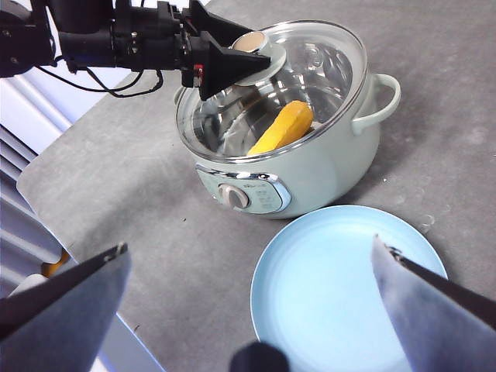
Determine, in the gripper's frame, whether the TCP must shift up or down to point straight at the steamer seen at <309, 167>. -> Down.
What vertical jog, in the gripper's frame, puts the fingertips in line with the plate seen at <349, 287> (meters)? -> Down: 0.165 meters.
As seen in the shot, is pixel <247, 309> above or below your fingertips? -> Below.
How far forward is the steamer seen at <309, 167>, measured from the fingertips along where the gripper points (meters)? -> 0.245 meters.
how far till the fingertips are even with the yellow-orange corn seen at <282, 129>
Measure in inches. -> 13.1 inches.
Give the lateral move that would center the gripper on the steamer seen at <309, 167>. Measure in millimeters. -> Right: 58 millimeters.
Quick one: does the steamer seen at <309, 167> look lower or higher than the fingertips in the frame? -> Higher.
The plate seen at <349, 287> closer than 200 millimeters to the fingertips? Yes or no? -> No.
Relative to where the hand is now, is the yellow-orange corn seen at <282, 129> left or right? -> Right.
